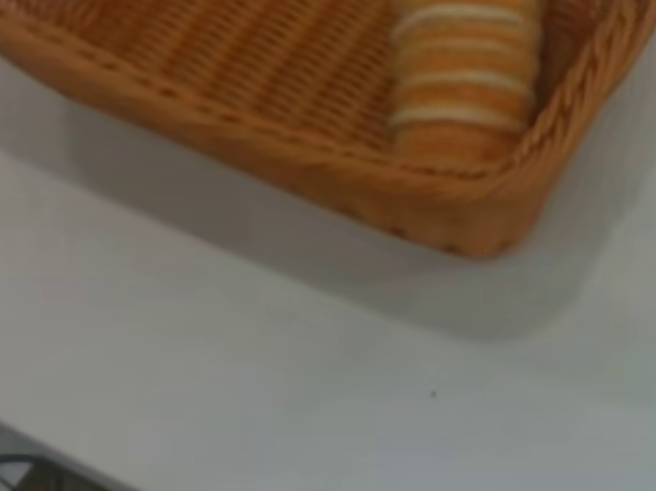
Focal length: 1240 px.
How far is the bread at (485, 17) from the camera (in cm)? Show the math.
Actual span ≈ 5.9 cm
Endpoints: (396, 12), (541, 21)
Span in the image = √((541 - 396)² + (21 - 12)²) = 145 px
Distance = focal length · actual span / span in the image = 1240 · 5.9 / 145 = 50.5 cm
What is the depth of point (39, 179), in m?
0.538
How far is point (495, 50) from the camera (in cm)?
49.1
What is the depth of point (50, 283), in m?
0.511
